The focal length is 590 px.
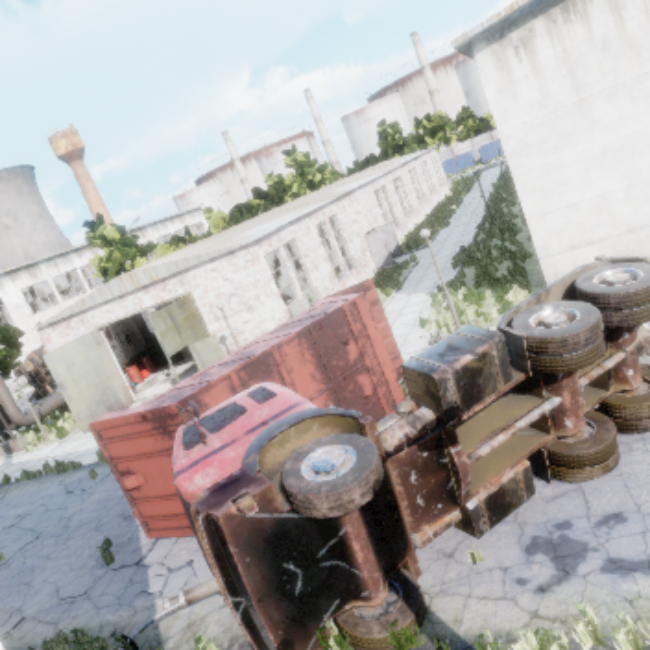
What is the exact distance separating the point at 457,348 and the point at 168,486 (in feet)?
23.6

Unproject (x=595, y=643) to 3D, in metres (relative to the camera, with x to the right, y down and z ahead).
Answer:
(3.05, 3.62, 6.82)

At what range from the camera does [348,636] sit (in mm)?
7979

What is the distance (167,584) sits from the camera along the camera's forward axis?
37.1 ft

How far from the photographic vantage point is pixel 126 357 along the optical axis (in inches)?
1279

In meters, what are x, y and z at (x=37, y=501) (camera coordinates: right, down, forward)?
(-9.73, 5.97, 19.35)

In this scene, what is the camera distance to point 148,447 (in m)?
12.3

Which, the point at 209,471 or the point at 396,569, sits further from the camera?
the point at 396,569

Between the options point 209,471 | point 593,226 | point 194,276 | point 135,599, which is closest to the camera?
point 209,471

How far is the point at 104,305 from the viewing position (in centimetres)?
2610

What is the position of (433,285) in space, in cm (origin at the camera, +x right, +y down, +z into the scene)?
(476, -175, 2677)

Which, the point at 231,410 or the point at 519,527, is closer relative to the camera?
the point at 519,527

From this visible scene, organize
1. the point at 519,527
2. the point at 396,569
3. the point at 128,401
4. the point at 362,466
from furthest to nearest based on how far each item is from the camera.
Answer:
the point at 128,401, the point at 519,527, the point at 396,569, the point at 362,466

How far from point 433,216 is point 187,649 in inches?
1646

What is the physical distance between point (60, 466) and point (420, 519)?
17.1 m

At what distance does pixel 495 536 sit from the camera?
9.21m

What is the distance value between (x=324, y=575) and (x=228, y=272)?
17.0 m

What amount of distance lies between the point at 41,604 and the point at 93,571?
1207 mm

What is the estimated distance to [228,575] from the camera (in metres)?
7.37

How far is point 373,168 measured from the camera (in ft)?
181

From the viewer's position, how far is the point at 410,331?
70.0ft

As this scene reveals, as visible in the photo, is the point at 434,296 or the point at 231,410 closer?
the point at 231,410

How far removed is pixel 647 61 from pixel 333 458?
14765 millimetres
